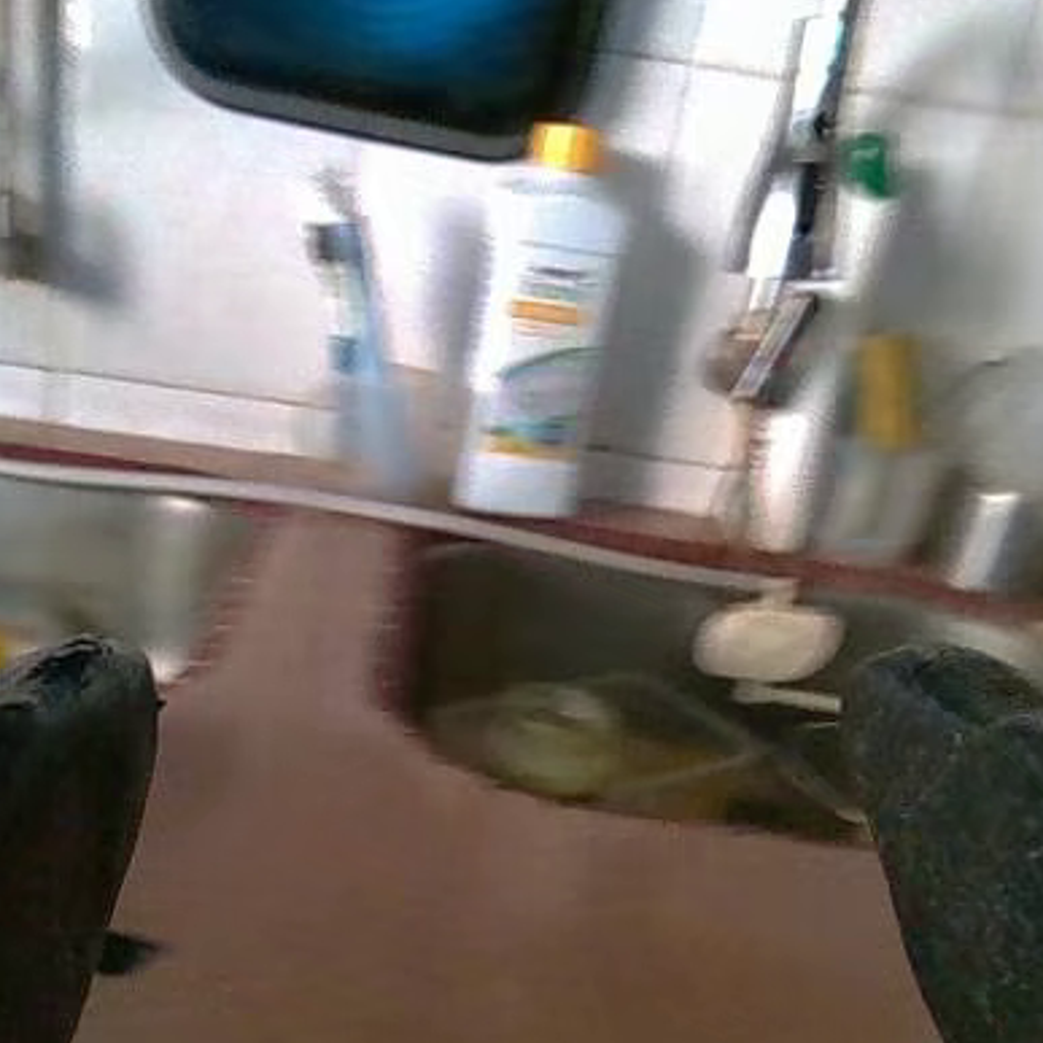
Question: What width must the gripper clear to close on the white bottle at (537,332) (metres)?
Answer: 0.071

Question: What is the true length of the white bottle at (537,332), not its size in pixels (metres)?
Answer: 0.222

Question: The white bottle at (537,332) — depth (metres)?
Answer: 0.619

